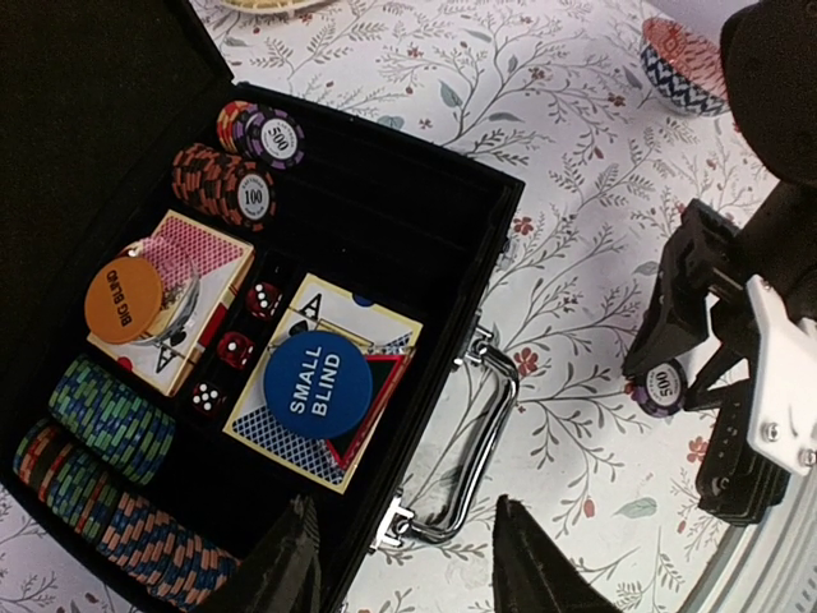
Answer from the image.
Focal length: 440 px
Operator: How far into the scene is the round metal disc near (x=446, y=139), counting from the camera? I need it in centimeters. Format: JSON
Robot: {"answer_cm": null}
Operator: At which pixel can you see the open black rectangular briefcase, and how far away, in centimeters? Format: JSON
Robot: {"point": [507, 206], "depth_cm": 23}
